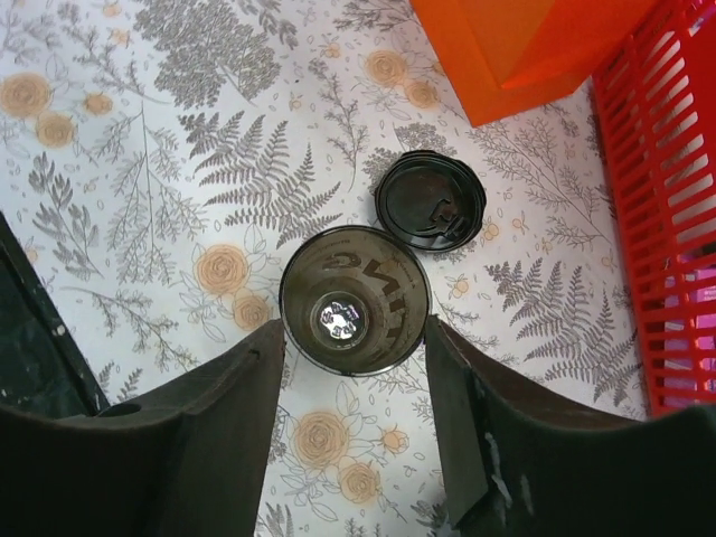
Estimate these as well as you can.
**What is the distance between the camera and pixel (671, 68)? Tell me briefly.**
Relative to the camera, pixel (671, 68) sits at a depth of 12.7 inches.

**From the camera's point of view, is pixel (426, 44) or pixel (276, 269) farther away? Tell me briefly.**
Ranking pixel (276, 269) and pixel (426, 44) by depth, the farther comes out as pixel (426, 44).

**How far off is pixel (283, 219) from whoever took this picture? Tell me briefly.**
Pixel (283, 219) sits 14.0 inches from the camera.

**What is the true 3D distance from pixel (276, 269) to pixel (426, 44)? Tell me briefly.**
The direct distance between pixel (276, 269) and pixel (426, 44) works out to 10.4 inches.

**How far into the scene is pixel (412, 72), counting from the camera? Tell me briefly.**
Looking through the camera, pixel (412, 72) is about 16.1 inches away.

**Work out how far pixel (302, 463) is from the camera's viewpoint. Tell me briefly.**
The z-distance from the camera to pixel (302, 463) is 12.4 inches.

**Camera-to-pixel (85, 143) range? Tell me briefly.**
The camera is separated from pixel (85, 143) by 13.7 inches.

